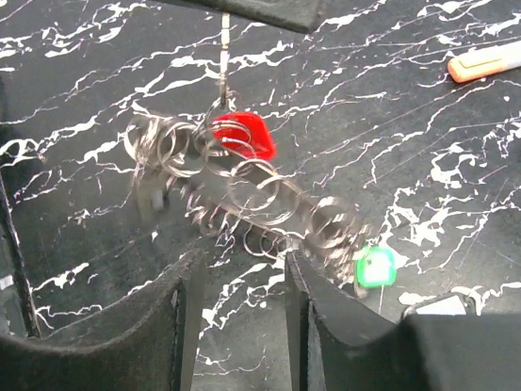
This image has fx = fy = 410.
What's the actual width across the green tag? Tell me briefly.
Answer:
Around 2.8 centimeters across.
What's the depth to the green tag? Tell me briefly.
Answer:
Looks like 28.7 centimeters.
